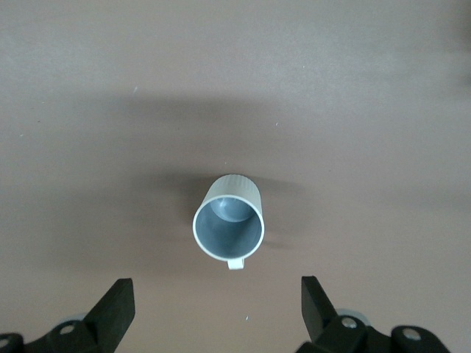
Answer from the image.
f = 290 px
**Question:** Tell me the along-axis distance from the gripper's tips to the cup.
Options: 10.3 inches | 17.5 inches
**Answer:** 10.3 inches

